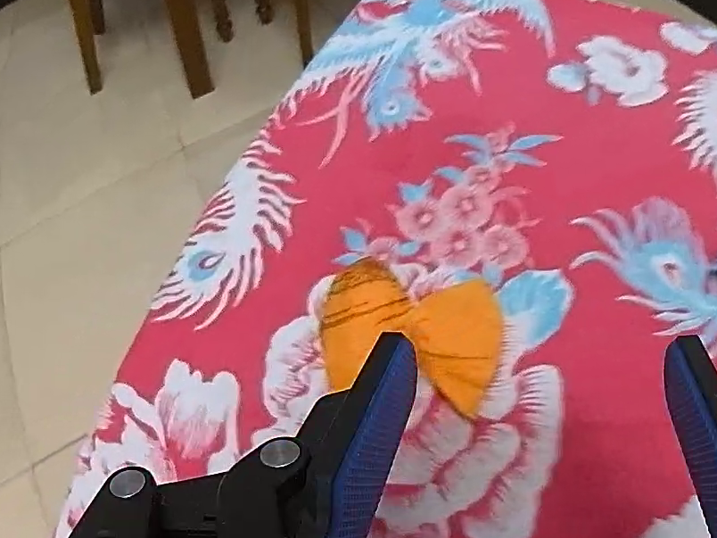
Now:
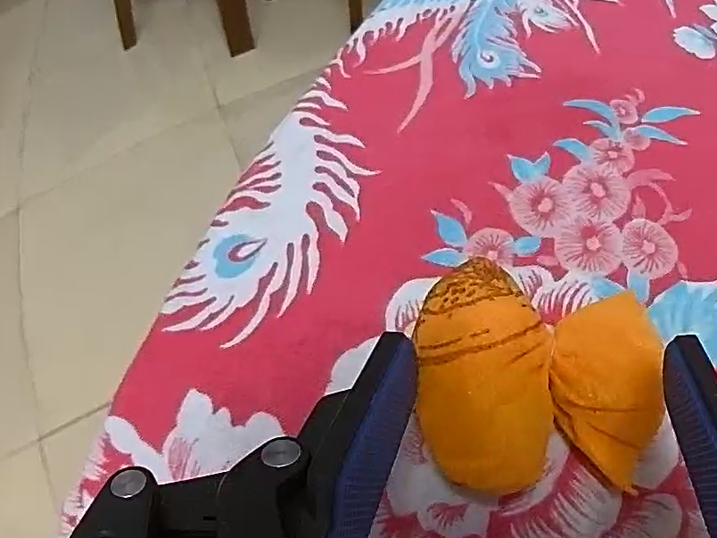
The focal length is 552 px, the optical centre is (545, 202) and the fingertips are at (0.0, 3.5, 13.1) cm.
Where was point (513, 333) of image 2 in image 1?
[384, 304]
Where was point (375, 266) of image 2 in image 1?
[301, 268]
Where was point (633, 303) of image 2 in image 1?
[485, 286]
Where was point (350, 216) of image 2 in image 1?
[284, 233]
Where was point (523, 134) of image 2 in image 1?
[412, 165]
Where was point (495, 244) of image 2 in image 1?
[386, 249]
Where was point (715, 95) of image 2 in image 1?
[578, 122]
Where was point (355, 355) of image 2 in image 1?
[286, 331]
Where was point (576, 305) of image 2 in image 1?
[441, 288]
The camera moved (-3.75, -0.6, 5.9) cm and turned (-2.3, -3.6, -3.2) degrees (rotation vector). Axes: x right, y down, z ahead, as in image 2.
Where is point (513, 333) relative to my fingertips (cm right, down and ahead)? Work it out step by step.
Same point in image 1: (384, 304)
Lens distortion: too large to triangulate
Estimated depth ≈ 12.4 cm
Right of the camera = (x − centre x) × depth ÷ focal length = (513 − 545) × 12.4 ÷ 552 = -0.7 cm
Down from the camera = (y − centre y) × depth ÷ focal length = (333 − 202) × 12.4 ÷ 552 = 2.9 cm
Offset = (right, down, depth) − fingertips = (-0.7, 2.9, 12.4) − (0.0, 3.5, 13.1) = (-0.7, -0.6, -0.7) cm
If I closed now, would that point be between the fingertips? yes
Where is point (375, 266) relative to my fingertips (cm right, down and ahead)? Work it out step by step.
Same point in image 1: (301, 268)
Lens distortion: too large to triangulate
Estimated depth ≈ 15.6 cm
Right of the camera ≈ -5.0 cm
Down from the camera ≈ 1.9 cm
Offset = (right, down, depth) − fingertips = (-5.0, 1.9, 15.6) − (0.0, 3.5, 13.1) = (-5.0, -1.6, 2.5) cm
If I closed now, would that point be between the fingertips? no
